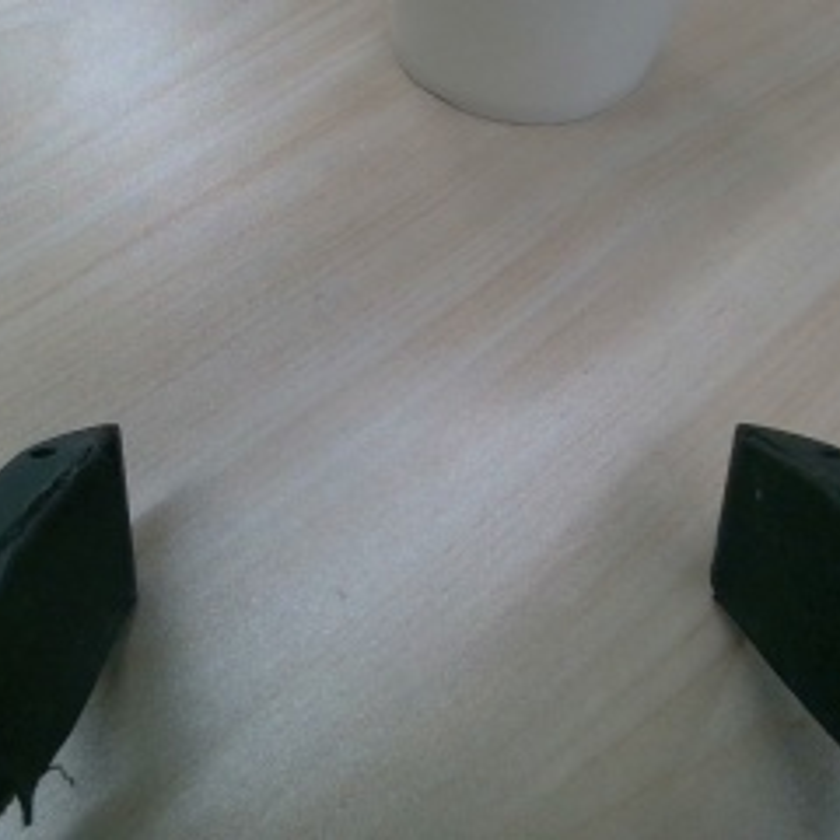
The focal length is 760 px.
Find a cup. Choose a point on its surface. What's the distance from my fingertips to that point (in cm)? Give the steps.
Where the fingertips would meet: at (415, 470), depth: about 11.4 cm
Cup: at (523, 61), depth: about 14.0 cm
Ahead = object depth - fingertip depth = 14.0 - 11.4 = 2.6 cm
Right of the fingertips: about 2.2 cm
Down from the fingertips: about -7.4 cm
Total distance = sqrt(ahead^2 + right^2 + down^2) = sqrt(2.6^2 + 2.2^2 + (-7.4)^2) = 8.1 cm
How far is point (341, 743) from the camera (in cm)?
10.0
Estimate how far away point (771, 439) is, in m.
0.086
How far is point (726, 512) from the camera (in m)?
0.092
